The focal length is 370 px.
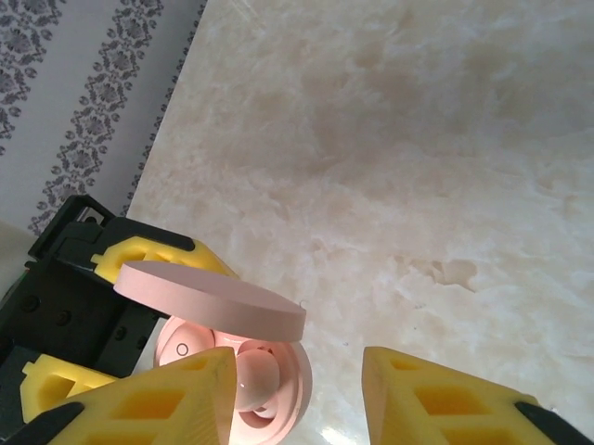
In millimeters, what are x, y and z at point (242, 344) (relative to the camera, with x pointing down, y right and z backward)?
(38, -17, -117)

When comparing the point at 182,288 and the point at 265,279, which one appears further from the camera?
the point at 265,279

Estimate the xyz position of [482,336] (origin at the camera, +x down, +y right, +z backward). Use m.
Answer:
(0.096, 0.160, -0.314)

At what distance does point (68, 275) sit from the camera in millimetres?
153

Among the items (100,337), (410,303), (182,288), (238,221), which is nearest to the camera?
(182,288)

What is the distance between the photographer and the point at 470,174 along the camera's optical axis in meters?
0.351

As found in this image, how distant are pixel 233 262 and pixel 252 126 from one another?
0.633 feet

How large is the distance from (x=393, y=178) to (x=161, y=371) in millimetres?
350

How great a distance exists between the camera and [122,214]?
68.3cm

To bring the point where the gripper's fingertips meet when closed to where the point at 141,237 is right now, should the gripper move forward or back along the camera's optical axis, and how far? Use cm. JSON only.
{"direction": "forward", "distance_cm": 5.3}

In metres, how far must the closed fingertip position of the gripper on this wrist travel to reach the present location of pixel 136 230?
0.092

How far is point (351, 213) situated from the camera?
1.328 ft

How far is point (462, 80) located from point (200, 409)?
409 mm

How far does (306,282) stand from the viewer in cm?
41.3

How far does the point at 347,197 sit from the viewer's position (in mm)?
412

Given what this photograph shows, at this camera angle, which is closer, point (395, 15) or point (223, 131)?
point (395, 15)

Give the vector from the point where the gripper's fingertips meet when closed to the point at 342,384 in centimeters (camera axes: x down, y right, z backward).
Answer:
(12.3, 4.5, -27.2)

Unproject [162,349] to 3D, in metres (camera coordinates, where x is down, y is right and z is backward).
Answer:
(0.042, -0.046, -0.124)

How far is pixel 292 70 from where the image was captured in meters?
0.500

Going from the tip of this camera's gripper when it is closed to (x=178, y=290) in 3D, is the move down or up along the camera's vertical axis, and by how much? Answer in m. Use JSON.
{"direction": "up", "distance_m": 0.019}

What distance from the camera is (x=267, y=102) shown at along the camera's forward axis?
0.509 metres

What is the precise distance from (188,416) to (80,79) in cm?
66.2

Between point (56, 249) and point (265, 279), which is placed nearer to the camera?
point (56, 249)

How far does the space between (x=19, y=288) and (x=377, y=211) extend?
318 mm

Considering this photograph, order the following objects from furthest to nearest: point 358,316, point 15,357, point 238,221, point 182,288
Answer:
point 238,221, point 358,316, point 15,357, point 182,288

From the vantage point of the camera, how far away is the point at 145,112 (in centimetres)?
67.2

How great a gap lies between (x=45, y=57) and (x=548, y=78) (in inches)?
25.28
